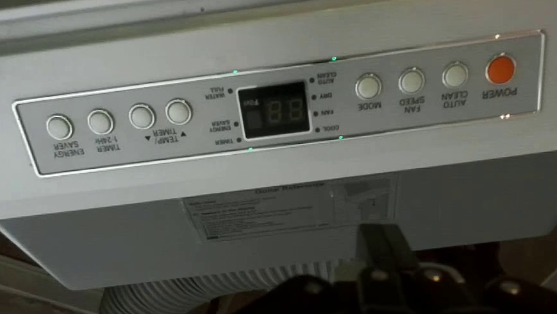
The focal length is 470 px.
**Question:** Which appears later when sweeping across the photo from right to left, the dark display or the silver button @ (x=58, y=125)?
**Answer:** the silver button

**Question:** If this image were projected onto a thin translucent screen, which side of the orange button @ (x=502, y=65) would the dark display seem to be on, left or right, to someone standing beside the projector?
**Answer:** left

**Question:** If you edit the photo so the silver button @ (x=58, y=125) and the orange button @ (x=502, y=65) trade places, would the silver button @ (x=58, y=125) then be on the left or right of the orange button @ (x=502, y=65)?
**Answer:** right

